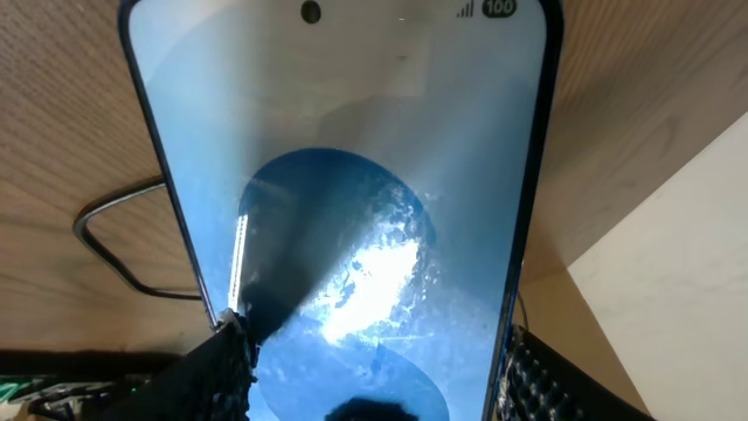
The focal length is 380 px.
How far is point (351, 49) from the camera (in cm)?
6.4
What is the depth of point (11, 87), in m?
0.13
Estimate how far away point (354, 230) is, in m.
0.08
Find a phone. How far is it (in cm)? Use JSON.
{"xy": [346, 112], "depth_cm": 6.9}
